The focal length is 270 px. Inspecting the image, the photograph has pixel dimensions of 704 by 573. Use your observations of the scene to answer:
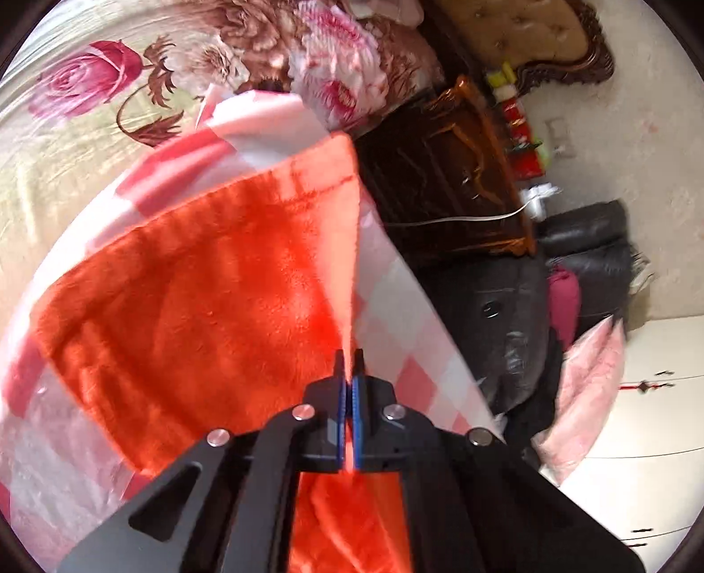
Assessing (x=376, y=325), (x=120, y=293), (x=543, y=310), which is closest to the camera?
(x=120, y=293)

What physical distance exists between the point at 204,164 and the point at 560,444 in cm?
101.8

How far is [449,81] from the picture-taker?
65.0cm

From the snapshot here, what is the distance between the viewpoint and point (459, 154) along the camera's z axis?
2.018 ft

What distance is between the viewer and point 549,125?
2.287ft

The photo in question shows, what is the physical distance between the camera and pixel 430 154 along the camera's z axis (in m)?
0.652

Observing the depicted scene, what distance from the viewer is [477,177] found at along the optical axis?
2.080ft

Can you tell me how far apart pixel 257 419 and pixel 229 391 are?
18 mm

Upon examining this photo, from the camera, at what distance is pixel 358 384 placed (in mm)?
92

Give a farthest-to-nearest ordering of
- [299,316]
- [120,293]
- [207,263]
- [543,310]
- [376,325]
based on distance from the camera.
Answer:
1. [543,310]
2. [376,325]
3. [299,316]
4. [207,263]
5. [120,293]

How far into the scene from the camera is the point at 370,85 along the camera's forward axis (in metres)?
0.400

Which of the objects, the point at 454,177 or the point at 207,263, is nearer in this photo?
the point at 207,263

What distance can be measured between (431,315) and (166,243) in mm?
178

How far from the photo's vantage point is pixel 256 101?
0.111 meters

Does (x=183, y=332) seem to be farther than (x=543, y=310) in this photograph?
No

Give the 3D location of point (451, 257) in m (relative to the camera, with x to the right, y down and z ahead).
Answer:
(0.337, -0.098, 0.881)

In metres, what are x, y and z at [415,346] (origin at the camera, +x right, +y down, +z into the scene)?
(0.045, 0.042, 0.185)

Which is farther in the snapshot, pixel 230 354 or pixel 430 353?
pixel 430 353

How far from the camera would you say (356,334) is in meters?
0.149

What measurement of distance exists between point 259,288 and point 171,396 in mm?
59

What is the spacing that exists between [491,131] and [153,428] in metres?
0.753

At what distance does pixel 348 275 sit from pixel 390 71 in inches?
21.98

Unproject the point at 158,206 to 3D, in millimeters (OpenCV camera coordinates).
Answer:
(-75, -32, 84)
